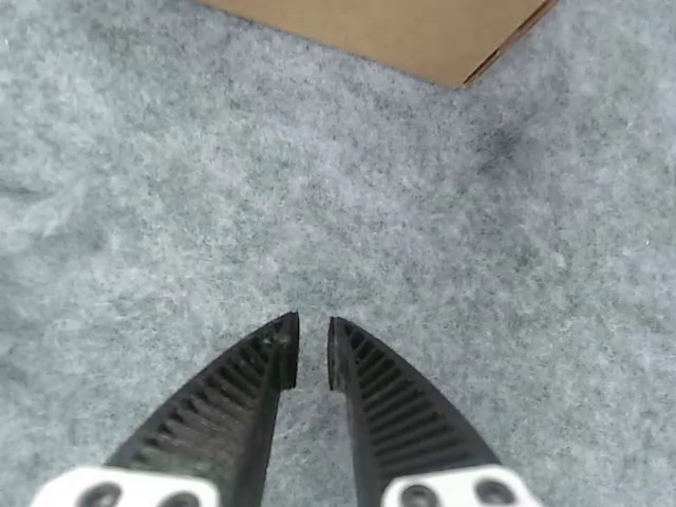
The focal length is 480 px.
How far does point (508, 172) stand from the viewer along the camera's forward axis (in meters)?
0.22

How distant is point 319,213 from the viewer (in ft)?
0.68

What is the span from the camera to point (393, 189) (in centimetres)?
21.3

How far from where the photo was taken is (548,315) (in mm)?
222

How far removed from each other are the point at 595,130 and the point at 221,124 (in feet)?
0.58

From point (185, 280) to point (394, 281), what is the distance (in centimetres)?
8.9

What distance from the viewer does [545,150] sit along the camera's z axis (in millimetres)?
228

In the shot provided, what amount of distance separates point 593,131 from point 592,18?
57 mm

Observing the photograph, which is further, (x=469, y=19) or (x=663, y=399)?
(x=663, y=399)

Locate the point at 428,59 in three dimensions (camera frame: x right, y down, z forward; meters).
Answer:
(0.040, -0.079, 0.201)

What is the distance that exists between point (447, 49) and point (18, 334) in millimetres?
200

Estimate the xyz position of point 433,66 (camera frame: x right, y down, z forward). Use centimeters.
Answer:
(4.3, -7.7, 20.5)

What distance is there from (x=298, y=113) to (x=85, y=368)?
0.13 metres

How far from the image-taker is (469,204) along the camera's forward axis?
8.64 inches

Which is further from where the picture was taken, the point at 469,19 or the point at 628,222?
the point at 628,222

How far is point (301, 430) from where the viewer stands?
201 millimetres

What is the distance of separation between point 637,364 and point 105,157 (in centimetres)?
25.7

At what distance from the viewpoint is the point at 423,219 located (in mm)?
215

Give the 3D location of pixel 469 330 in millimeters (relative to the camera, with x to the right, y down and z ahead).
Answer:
(61, 37, 215)

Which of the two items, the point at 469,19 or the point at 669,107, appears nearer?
the point at 469,19

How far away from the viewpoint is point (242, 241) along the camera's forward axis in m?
0.20
